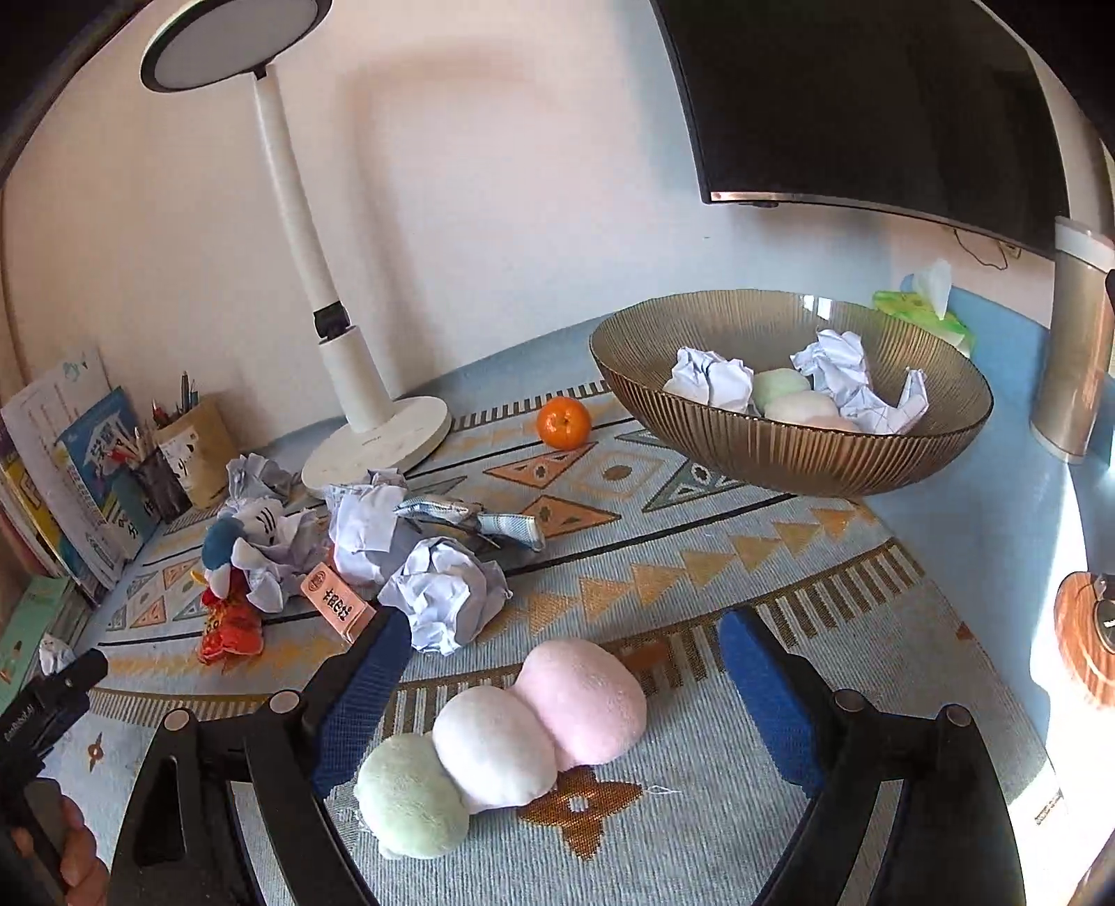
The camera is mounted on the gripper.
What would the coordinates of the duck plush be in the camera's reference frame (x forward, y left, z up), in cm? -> [20.4, 19.0, -3.0]
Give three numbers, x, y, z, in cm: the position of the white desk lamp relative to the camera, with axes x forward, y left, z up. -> [38.2, 17.8, 5.9]
